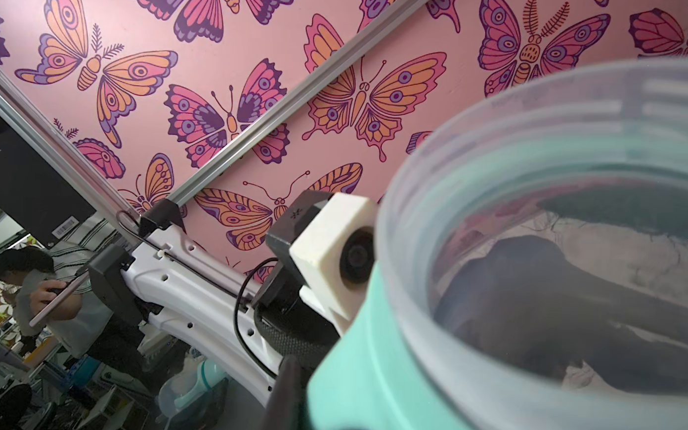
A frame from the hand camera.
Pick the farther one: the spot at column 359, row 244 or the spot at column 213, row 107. spot at column 213, row 107
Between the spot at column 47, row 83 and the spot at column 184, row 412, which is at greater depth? spot at column 184, row 412
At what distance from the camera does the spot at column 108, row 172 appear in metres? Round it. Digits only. 0.60
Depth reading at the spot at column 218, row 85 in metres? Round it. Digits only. 0.55
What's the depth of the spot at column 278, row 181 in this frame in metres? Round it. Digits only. 0.63
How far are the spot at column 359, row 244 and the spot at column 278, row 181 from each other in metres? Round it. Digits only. 0.54
